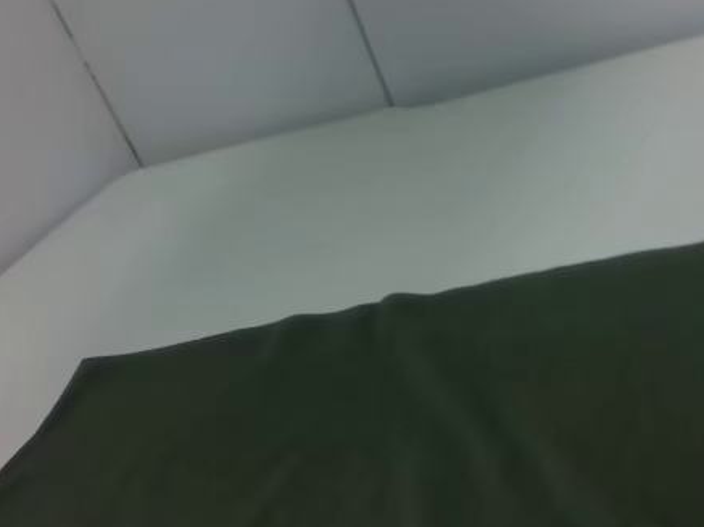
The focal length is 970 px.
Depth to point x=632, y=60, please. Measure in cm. Approximately 86.4 cm
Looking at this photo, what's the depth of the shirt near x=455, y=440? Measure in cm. Approximately 48.6 cm
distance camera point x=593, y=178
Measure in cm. Approximately 68.6 cm
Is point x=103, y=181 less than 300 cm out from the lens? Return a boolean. True
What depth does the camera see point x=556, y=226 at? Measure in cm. Approximately 64.5 cm
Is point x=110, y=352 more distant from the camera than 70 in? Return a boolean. False
